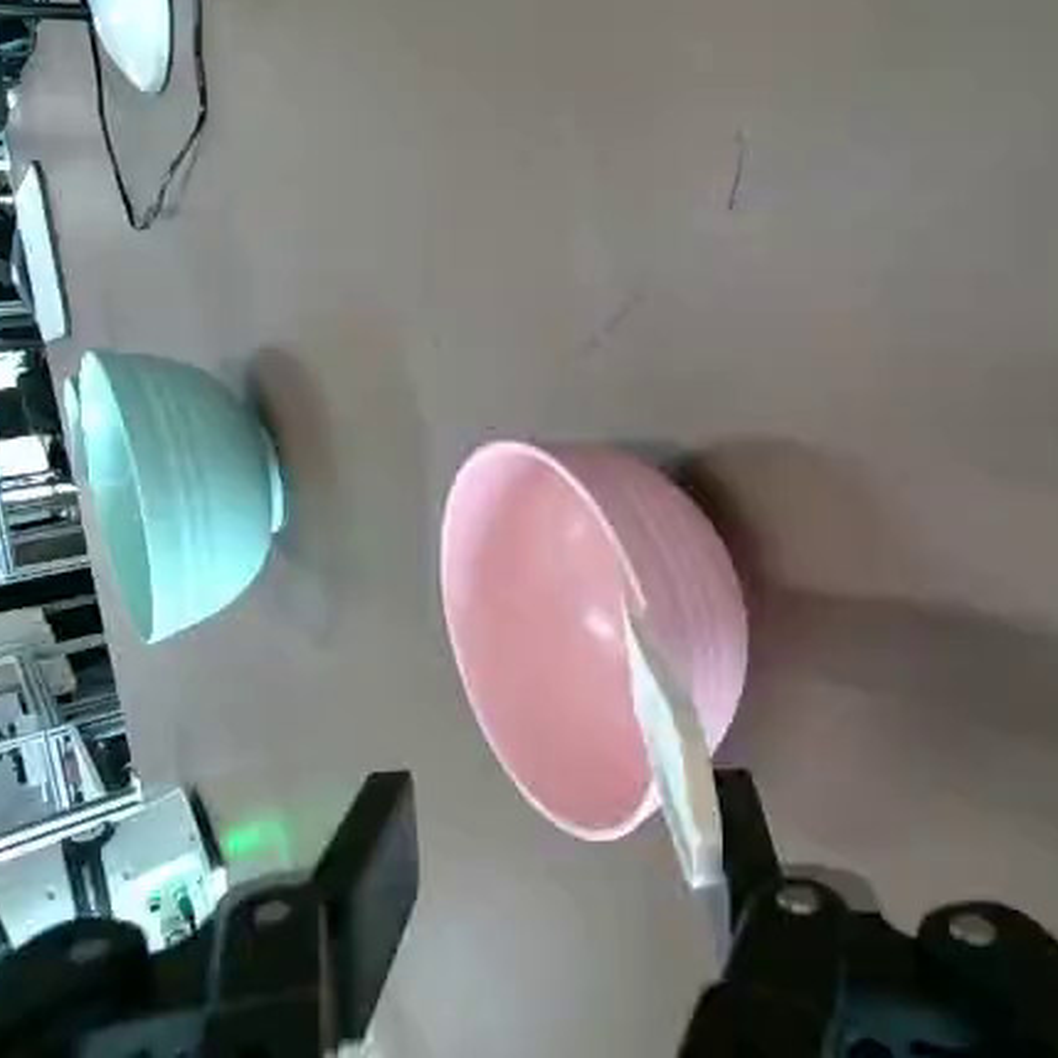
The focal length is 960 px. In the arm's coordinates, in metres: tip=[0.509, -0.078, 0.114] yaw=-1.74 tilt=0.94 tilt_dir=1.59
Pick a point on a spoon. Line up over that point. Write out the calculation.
Spoon: pixel (664, 726)
Spot straight below the gripper: (675, 757)
Error right in the image ~ -0.006 m
Error up in the image ~ 0.002 m
Image right, in the arm's axes = (cos(yaw), sin(yaw)) = (cos(-1.74), sin(-1.74)) = (-0.168, -0.986)
Image up, in the arm's axes = (-sin(yaw), cos(yaw)) = (0.986, -0.168)
Move = error right * image right + error up * image up = -0.006 * (-0.168, -0.986) + 0.002 * (0.986, -0.168) = (0.003, 0.006) m
Goal = tip + move = (0.509, -0.078) + (0.003, 0.006) = (0.512, -0.072) m
Distance to move = sqrt(0.003**2 + 0.006**2) = 0.007 m
Lined up before moving (within 0.02 m)? 0.007 < 0.02, so yes
